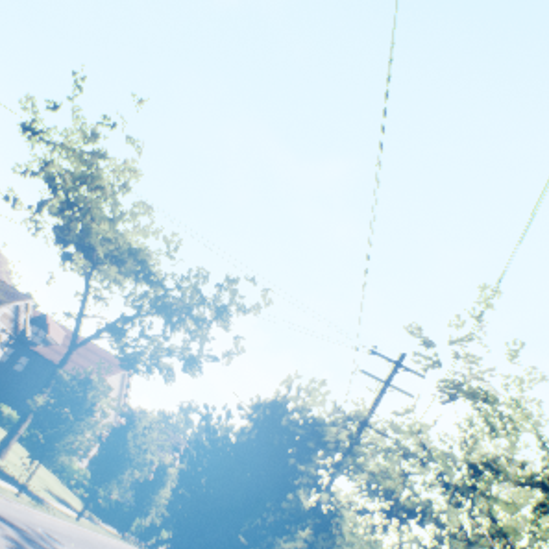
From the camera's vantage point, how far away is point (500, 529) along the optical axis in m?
23.3

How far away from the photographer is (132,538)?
133 ft

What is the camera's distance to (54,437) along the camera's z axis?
76.1ft

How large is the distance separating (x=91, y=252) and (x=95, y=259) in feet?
4.20

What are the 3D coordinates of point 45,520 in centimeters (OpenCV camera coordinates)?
(-955, 1025, 2246)

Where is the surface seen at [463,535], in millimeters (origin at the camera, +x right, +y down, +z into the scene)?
(8051, 11438, 25431)

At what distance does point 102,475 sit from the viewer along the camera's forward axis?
94.1 ft

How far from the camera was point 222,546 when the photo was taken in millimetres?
8774

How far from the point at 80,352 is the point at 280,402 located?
48.2m

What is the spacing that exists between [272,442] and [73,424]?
1571cm

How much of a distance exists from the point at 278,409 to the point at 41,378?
4566cm

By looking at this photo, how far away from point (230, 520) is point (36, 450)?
16879 millimetres

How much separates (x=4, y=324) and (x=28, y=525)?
25.9 metres

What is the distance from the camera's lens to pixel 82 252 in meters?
34.8

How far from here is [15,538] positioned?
1530 centimetres

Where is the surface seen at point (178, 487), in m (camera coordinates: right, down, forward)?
(-1.70, 3.74, 9.77)

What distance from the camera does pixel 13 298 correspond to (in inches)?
1616

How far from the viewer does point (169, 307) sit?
35.4 m
